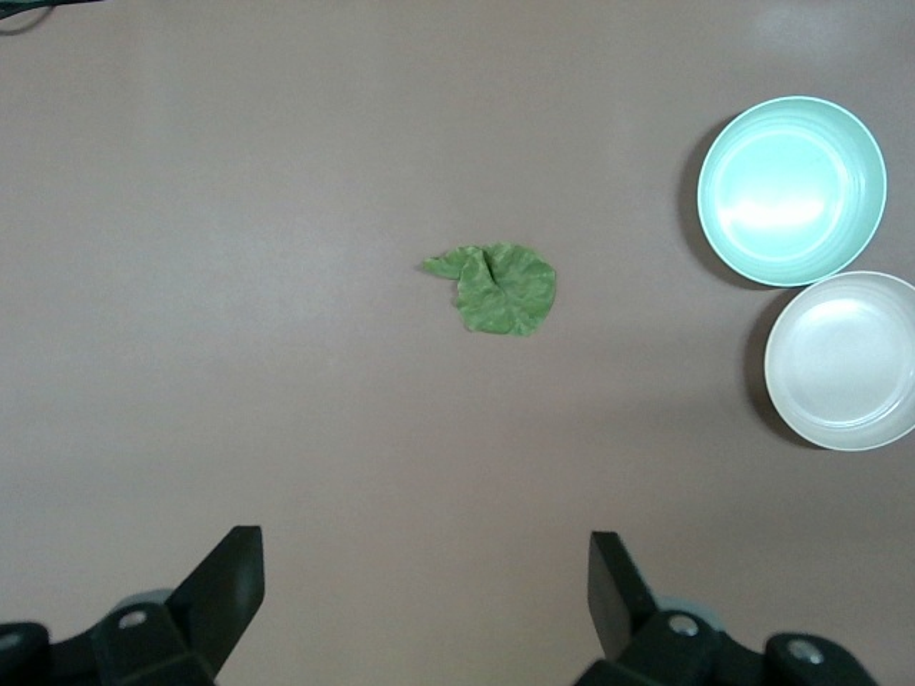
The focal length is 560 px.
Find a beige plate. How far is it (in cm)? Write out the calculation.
Position in the image: (847, 362)
Edges: (839, 275), (839, 450)
Span in the image = 450 - 275 = 175 px
Real span ≈ 19.6 cm
Distance from the camera = focal length · real span / span in the image = 560 · 19.6 / 175 = 62.7 cm
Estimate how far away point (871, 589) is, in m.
0.645
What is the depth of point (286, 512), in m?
0.658
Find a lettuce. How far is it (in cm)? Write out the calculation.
Position in the image: (499, 290)
Edges: (488, 245), (488, 333)
Span in the image = 333 - 245 = 88 px
Real span ≈ 9.9 cm
Distance from the camera = focal length · real span / span in the image = 560 · 9.9 / 88 = 63.0 cm
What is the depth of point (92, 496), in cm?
66.3
